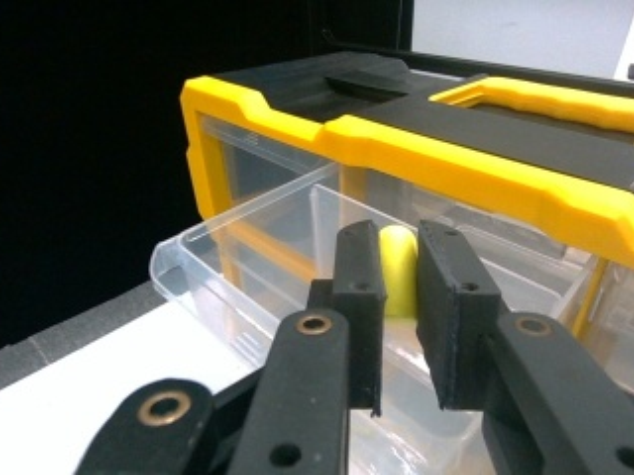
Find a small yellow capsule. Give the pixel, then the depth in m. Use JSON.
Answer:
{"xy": [395, 270], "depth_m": 0.099}

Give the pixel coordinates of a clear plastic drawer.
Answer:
(238, 264)

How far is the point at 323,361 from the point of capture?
2.47 inches

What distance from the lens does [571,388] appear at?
0.054 meters

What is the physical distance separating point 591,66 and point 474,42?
39.8cm

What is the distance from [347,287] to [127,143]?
4.302ft

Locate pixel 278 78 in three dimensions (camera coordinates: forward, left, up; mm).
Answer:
(277, 24, 101)

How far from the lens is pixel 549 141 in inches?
6.59

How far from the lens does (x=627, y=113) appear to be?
211 millimetres

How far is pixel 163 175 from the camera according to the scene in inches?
53.57

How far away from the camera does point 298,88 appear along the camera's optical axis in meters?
0.261

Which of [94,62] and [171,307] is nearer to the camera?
[171,307]

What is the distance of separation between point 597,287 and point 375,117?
11.8 cm

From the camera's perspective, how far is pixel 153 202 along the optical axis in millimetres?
1391

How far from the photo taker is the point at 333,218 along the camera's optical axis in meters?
0.193

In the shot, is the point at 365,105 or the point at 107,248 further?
the point at 107,248

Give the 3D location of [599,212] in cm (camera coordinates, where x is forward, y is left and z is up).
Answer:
(12.2, -8.5, 0.8)

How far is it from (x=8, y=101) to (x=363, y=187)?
3.747 feet

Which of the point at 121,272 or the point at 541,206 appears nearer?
the point at 541,206
